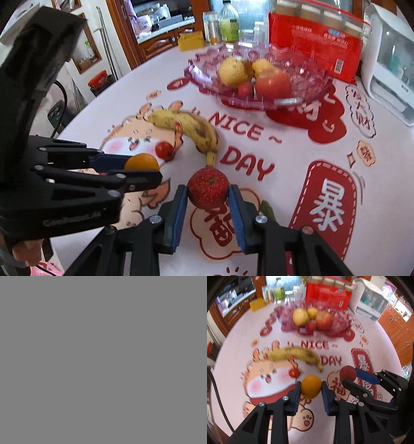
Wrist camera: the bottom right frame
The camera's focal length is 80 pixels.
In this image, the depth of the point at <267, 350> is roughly 0.223 m.
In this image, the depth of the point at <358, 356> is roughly 0.247 m.
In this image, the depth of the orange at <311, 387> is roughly 0.105 m.
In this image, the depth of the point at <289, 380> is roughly 0.193 m.
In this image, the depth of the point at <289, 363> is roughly 0.212 m.
